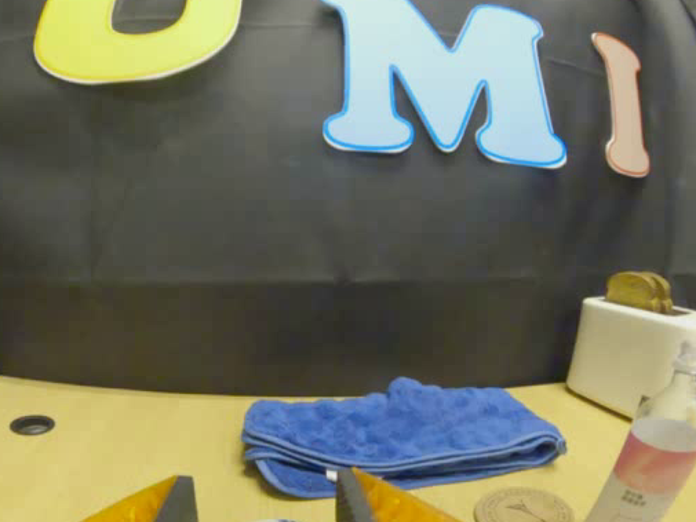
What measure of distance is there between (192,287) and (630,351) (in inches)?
24.92

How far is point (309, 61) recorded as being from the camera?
0.56 metres

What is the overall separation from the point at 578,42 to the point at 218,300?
813 millimetres

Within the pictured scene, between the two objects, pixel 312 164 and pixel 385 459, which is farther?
pixel 312 164

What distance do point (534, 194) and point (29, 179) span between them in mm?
741

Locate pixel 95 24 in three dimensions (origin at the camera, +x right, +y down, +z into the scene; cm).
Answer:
(-34.7, -41.1, 48.5)

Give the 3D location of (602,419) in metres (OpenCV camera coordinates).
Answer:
(0.384, 0.247, 0.529)

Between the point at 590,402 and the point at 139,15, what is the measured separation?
95.4 cm

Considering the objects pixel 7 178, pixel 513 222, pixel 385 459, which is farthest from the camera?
pixel 513 222

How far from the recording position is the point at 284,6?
0.55 metres

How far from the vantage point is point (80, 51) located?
48.3 cm

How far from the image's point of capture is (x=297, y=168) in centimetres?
57.1

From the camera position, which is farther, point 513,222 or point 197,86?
point 513,222

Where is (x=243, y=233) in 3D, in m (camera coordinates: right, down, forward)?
(-0.135, -0.042, 0.561)

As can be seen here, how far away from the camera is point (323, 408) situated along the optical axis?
0.48m

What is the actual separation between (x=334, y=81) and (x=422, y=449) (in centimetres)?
53.3

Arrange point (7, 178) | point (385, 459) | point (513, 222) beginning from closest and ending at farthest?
point (385, 459)
point (7, 178)
point (513, 222)

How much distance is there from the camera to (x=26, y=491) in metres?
0.28

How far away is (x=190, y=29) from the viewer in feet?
1.71

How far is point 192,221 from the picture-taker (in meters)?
0.55

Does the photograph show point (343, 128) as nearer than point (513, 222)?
Yes

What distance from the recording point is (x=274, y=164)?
22.22 inches

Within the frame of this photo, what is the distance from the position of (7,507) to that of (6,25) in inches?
29.44
